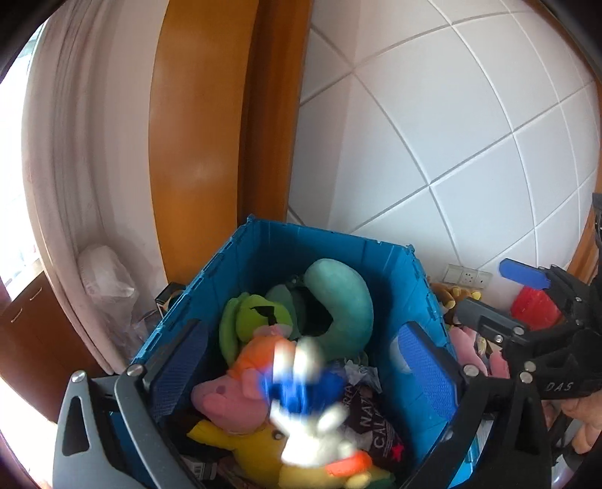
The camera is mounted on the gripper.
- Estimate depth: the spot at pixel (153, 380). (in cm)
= 6.2
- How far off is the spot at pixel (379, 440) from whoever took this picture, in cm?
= 22.6
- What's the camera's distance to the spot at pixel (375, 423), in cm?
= 26.0
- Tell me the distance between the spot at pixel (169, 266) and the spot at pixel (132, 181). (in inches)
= 17.5
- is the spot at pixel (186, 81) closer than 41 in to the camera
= Yes
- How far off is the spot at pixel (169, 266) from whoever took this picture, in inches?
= 28.8
